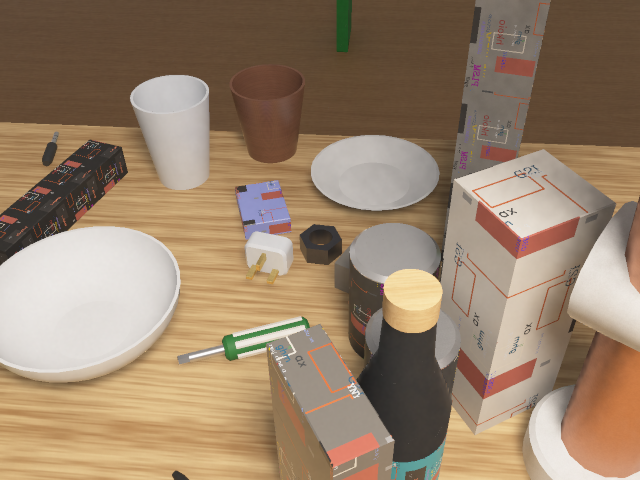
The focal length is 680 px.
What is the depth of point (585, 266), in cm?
39.0
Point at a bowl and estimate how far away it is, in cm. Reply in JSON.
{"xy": [85, 303], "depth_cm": 65.9}
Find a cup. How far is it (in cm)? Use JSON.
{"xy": [269, 117], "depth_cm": 78.2}
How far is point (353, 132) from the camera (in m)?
2.359
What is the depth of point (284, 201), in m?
0.747
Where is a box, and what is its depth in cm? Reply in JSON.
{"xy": [515, 279], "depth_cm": 43.3}
